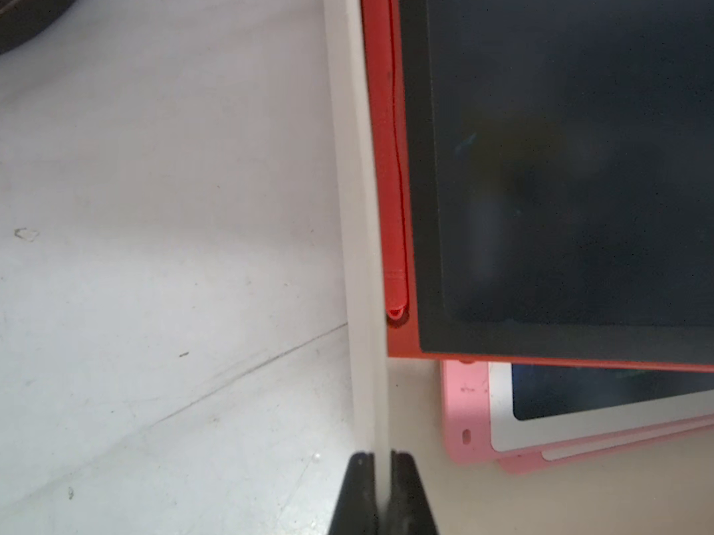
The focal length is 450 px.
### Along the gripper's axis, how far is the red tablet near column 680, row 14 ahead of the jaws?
6.0 cm

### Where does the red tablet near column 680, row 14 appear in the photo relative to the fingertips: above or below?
above

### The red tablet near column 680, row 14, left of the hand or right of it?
right

